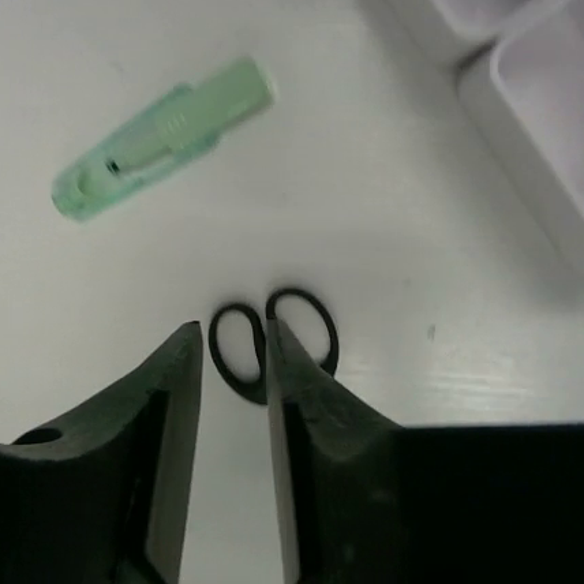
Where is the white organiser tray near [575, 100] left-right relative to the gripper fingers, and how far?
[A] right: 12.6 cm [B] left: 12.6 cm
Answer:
A
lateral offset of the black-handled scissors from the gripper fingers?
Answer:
Right: 0.6 cm.
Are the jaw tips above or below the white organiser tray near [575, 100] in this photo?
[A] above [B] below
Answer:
B
